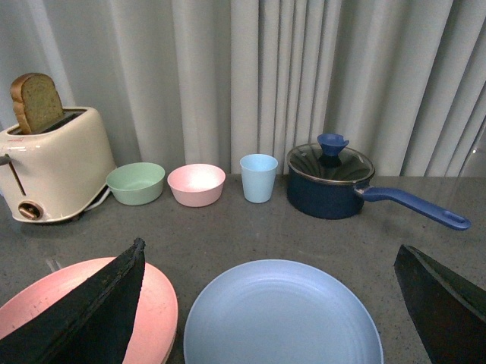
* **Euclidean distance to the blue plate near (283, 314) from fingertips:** 0.32 m
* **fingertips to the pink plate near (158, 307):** 0.33 m
